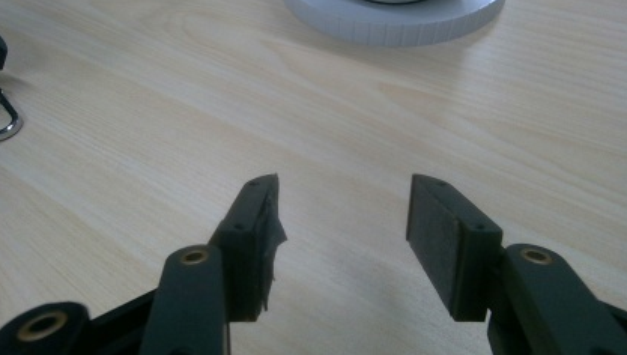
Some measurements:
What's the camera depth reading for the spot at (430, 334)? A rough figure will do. It's roughly 12cm from the lens.
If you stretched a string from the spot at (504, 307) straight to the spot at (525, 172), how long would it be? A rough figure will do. Estimated: 11cm.
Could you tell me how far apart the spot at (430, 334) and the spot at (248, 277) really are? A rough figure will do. 8cm or so.
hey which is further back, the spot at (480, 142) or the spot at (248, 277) The more distant is the spot at (480, 142).
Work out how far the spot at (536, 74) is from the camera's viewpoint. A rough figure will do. It's roughly 19cm from the lens.
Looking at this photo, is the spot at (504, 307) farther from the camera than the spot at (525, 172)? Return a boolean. false
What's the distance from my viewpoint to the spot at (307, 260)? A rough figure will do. The depth is 14cm.
